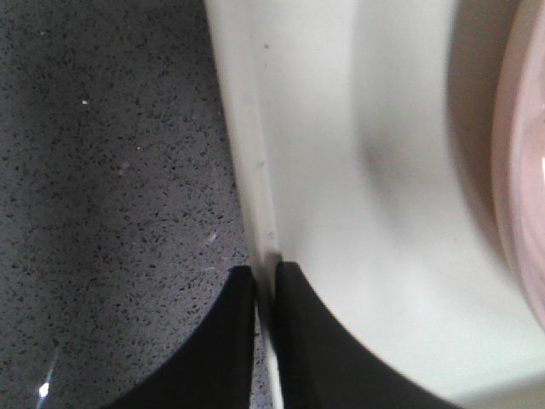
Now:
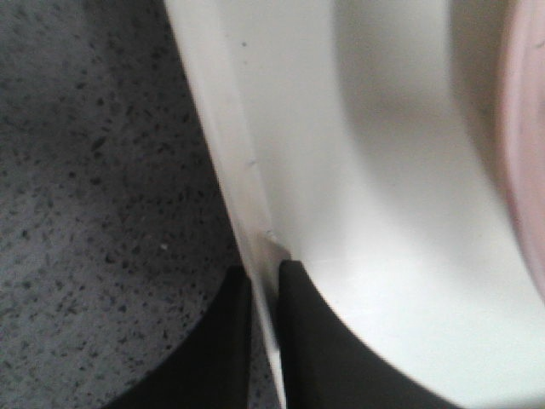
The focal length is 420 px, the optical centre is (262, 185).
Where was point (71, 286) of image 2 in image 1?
out of view
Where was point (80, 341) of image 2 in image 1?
out of view
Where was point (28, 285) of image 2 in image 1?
out of view
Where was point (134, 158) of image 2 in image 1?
[36, 202]
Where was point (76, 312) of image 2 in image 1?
out of view
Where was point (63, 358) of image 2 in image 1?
out of view
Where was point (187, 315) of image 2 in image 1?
[65, 302]
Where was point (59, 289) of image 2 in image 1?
out of view
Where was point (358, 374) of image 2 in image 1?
on the gripper
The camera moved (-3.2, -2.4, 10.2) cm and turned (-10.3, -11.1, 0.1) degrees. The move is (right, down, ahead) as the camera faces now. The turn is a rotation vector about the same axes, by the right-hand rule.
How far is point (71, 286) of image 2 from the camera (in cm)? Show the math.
Match in image 1: out of view, so can't triangulate
Estimated depth: about 13.8 cm
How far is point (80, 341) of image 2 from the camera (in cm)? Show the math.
Match in image 1: out of view, so can't triangulate
Estimated depth: about 14.2 cm
